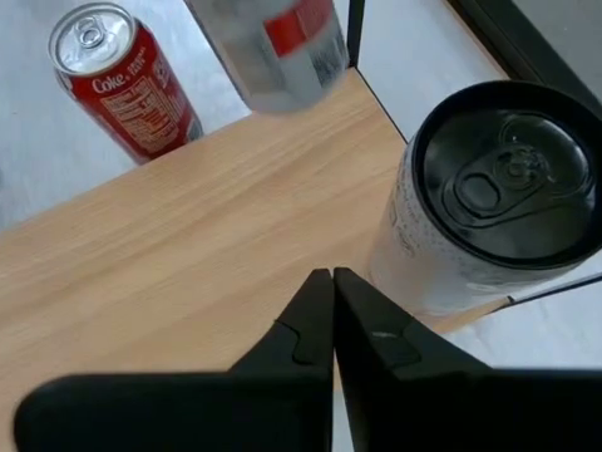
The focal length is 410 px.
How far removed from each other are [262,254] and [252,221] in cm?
2.4

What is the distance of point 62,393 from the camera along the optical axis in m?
0.034

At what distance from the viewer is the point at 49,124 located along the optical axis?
1.190ft

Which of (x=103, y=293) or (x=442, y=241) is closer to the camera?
(x=442, y=241)

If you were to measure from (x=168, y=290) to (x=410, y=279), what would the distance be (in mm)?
170

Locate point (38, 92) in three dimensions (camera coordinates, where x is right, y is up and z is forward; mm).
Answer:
(-249, 127, 376)

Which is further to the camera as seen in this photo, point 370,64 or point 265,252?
point 370,64

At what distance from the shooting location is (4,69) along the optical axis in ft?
1.276

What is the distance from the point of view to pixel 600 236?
0.352ft

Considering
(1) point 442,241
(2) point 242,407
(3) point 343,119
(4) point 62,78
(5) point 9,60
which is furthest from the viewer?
(5) point 9,60

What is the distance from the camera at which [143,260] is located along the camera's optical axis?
27.1cm

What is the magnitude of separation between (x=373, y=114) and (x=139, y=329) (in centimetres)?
21.5

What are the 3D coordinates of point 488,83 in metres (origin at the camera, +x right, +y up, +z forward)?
(0.055, 0.042, 0.120)

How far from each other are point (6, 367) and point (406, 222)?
0.896 feet

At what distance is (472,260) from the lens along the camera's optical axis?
0.363 feet

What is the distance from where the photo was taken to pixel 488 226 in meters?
0.112

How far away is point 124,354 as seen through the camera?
9.98 inches

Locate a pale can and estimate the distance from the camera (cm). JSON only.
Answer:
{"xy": [480, 200], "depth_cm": 11.4}
